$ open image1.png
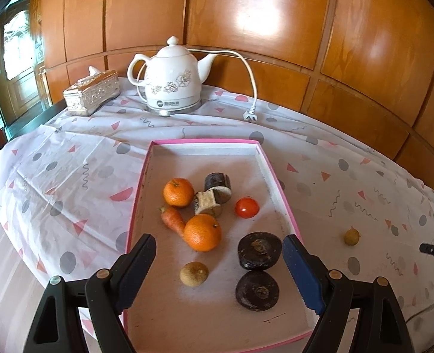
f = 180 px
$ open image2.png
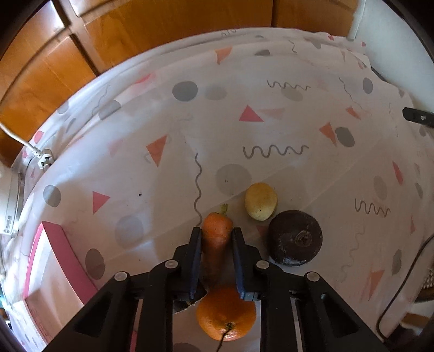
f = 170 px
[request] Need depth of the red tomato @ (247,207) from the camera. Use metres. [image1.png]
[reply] 0.220 metres
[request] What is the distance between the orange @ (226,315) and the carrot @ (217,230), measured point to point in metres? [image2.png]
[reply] 0.057 metres
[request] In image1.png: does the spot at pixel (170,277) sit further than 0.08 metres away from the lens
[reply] yes
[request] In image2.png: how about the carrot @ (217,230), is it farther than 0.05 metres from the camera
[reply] yes
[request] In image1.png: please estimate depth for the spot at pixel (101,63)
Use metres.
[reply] 0.559 metres
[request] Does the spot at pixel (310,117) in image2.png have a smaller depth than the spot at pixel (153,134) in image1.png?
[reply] yes
